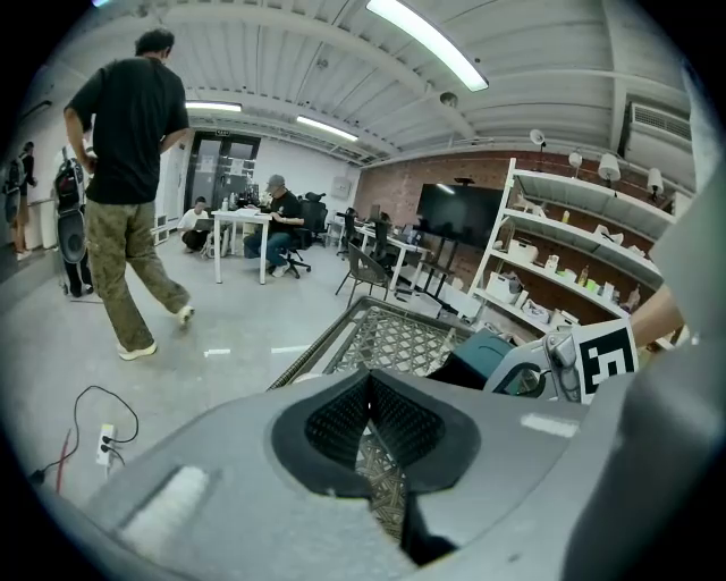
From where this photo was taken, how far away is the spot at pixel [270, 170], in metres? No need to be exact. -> About 3.42 metres from the camera.
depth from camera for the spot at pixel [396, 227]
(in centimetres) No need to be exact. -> About 341 centimetres from the camera.
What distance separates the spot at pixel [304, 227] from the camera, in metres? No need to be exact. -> Depth: 2.09 metres.
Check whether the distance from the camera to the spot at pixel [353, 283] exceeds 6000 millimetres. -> No
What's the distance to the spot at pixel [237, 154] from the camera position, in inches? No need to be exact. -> 117 inches, roughly.
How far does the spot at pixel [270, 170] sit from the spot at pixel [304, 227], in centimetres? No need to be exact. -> Roughly 289 centimetres.
